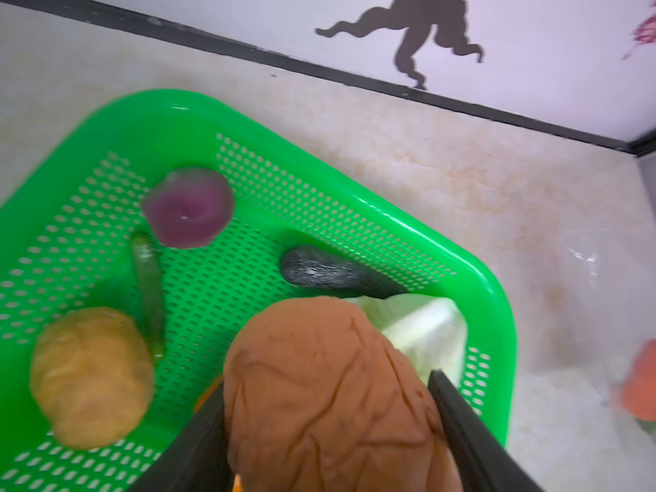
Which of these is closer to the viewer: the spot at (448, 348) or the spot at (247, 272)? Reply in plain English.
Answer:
Of the spot at (448, 348) and the spot at (247, 272), the one in front from the camera's view is the spot at (448, 348).
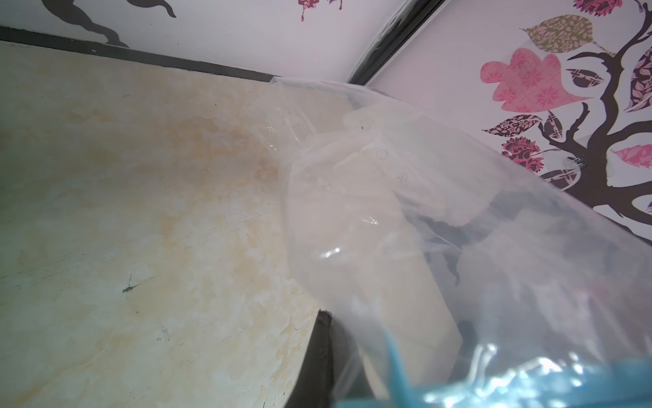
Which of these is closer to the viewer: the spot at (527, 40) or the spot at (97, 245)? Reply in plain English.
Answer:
Of the spot at (527, 40) and the spot at (97, 245), the one in front from the camera's view is the spot at (97, 245).
